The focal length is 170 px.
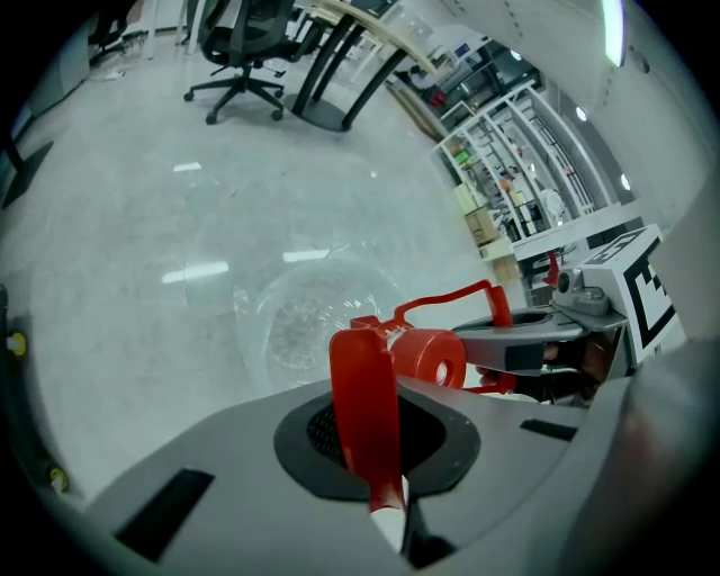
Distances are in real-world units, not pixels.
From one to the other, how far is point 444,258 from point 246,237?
131.3 centimetres

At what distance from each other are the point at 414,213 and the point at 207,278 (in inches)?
50.37

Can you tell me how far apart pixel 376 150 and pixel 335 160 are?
1.724 feet

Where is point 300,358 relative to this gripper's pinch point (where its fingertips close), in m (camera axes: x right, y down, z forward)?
(-0.235, 0.193, 0.443)

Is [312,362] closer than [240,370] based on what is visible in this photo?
No

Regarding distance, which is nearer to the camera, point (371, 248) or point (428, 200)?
point (371, 248)

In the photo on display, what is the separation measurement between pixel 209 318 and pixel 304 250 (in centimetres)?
41.7

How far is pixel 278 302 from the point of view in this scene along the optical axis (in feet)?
1.823

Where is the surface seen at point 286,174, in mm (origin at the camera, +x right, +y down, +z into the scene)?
(-371, -534, 671)

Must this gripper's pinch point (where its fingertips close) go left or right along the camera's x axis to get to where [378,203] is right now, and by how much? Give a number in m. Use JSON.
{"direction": "right", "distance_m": 0.072}

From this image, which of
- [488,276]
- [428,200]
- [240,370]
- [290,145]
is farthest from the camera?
[488,276]

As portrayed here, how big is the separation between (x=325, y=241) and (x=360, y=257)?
182mm

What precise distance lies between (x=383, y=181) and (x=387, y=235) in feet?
1.509

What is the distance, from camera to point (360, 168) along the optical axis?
3.219 feet

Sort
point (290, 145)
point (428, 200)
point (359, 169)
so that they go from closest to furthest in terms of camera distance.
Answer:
1. point (290, 145)
2. point (359, 169)
3. point (428, 200)

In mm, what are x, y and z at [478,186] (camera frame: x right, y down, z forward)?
(1784, -1619, 2162)

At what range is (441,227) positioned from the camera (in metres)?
1.403

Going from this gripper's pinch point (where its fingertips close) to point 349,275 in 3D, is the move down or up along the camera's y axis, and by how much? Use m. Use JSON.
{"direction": "up", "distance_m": 0.112}

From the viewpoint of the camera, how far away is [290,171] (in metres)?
0.689

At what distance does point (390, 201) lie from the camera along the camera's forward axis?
3.477ft

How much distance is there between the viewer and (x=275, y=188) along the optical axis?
0.628 meters

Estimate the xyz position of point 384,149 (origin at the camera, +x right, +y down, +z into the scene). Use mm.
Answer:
(162, -1216, 1237)

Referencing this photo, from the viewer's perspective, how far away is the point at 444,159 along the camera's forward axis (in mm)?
2236

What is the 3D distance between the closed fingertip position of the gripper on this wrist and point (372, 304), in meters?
0.669

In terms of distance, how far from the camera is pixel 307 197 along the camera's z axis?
0.712 meters

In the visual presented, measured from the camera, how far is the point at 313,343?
0.591m

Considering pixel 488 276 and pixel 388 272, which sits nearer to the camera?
pixel 388 272
